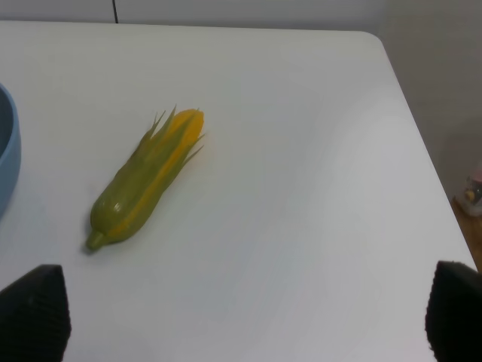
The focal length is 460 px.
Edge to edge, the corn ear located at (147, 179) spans 48 mm.
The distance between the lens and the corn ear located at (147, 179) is 450 mm.
